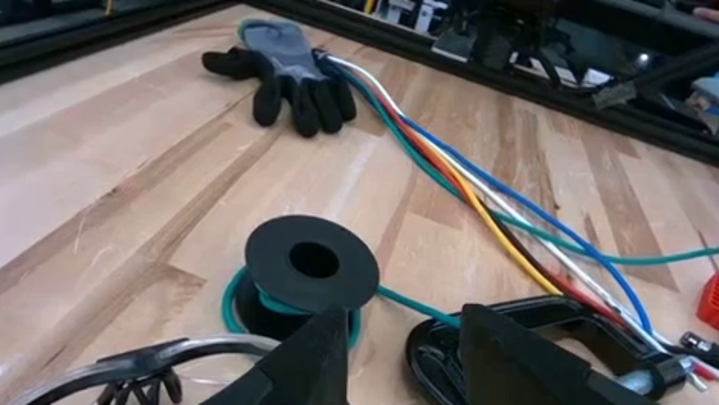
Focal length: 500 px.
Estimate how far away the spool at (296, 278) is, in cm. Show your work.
True size ~ 6.3 cm
Endpoints: (243, 268), (372, 293)
Apparent size = sqrt((372 - 243)**2 + (293 - 268)**2) = 131 px
Distance = focal length * true size / apparent size = 500 * 6.3 / 131 = 24.0 cm
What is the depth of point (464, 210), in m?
0.397
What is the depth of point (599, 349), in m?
0.294
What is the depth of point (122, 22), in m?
0.493
